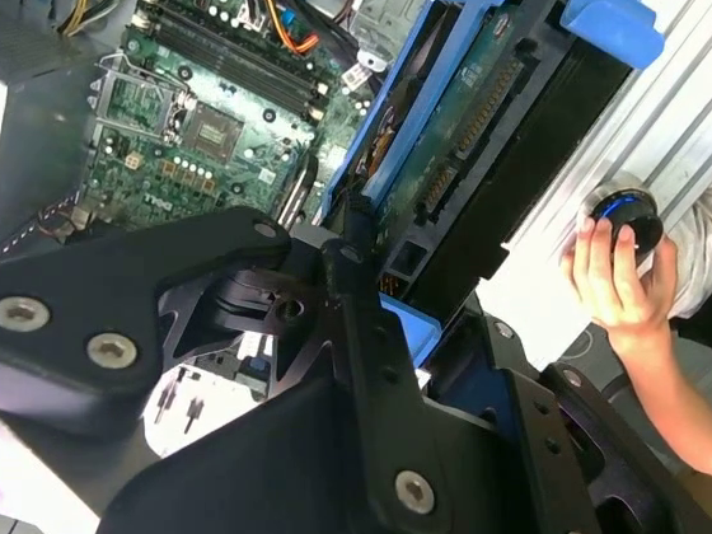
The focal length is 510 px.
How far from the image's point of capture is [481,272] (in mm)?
121

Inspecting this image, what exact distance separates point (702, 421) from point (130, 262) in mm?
733

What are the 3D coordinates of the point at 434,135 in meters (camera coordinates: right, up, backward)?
(0.020, 0.033, -0.127)

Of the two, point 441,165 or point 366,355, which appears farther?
point 441,165

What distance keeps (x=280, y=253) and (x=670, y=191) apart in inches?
19.97

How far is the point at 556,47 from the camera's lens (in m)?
0.098

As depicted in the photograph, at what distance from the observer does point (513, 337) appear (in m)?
0.123

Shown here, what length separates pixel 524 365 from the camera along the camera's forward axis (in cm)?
11.4

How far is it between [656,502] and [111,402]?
9.3 cm

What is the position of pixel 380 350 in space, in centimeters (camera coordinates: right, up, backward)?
(0.4, -1.4, -8.6)

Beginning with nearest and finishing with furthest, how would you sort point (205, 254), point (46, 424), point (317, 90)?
point (46, 424) < point (205, 254) < point (317, 90)

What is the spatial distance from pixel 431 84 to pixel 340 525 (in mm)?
114

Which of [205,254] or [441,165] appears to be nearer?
[205,254]

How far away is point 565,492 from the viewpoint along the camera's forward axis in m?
0.075

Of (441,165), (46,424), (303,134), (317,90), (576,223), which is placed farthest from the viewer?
(576,223)

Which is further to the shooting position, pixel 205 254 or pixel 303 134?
pixel 303 134

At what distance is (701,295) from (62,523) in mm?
932

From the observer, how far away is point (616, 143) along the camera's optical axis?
18.38 inches

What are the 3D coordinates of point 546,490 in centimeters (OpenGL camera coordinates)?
(2.8, -3.3, -7.4)

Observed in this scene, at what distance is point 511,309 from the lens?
0.560 m

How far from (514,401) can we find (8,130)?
1.113 ft

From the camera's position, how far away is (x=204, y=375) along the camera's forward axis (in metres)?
0.375

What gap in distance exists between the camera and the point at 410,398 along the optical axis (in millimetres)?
78
